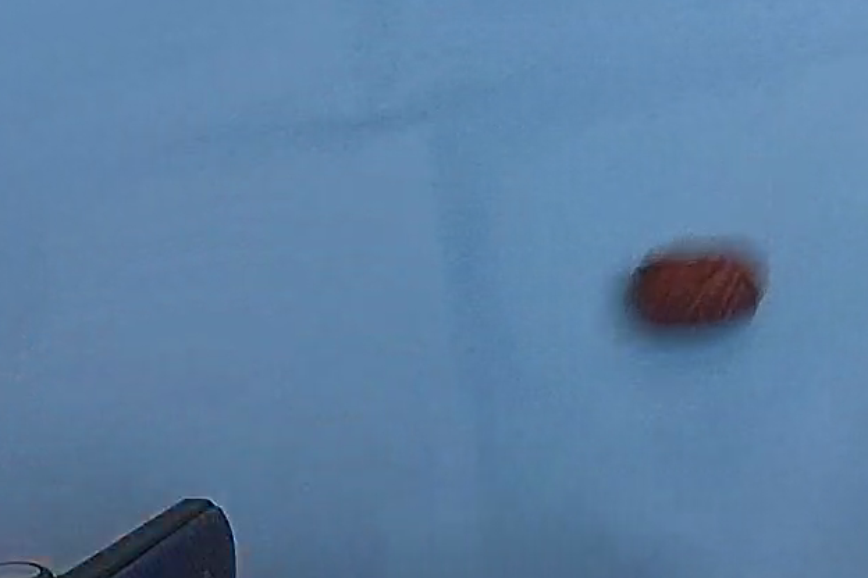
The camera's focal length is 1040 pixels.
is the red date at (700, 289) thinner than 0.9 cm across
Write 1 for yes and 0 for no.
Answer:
0
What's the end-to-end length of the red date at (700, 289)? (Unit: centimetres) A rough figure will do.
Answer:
Approximately 4 cm.
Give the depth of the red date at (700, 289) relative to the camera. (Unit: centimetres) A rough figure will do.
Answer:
Approximately 25 cm.
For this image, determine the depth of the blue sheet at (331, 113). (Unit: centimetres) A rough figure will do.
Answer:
Approximately 30 cm.
